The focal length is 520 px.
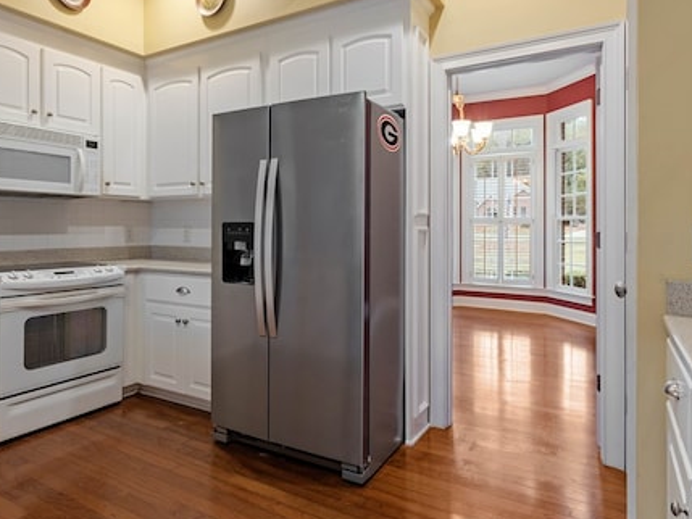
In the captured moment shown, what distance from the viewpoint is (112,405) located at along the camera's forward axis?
10.9ft

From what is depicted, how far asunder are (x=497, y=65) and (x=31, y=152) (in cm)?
277

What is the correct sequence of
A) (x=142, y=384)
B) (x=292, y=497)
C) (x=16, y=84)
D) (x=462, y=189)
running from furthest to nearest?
1. (x=462, y=189)
2. (x=142, y=384)
3. (x=16, y=84)
4. (x=292, y=497)

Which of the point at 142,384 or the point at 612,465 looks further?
the point at 142,384

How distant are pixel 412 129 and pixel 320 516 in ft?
6.38

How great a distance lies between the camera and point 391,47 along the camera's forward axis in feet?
9.15

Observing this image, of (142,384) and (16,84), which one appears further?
(142,384)

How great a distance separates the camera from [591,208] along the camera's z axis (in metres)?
5.91

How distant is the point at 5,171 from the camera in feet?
9.29

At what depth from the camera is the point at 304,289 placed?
2.49 meters

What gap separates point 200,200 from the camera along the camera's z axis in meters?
3.96

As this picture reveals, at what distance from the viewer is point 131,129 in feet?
12.2

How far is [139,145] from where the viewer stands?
376 centimetres

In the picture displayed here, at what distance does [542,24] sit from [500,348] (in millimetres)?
3130

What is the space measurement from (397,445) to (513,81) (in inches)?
210

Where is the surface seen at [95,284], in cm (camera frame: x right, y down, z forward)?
(-155, 15, 310)

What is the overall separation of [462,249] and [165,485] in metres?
5.86

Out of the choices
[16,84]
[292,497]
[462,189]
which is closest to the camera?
[292,497]

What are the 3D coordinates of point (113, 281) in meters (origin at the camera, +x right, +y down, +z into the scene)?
(-1.49, 0.14, 3.22)

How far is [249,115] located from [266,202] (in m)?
0.48

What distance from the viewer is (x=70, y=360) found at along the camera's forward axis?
3.01 metres

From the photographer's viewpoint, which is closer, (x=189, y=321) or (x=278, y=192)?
(x=278, y=192)

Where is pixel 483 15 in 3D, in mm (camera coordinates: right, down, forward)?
(766, -1378, 2914)
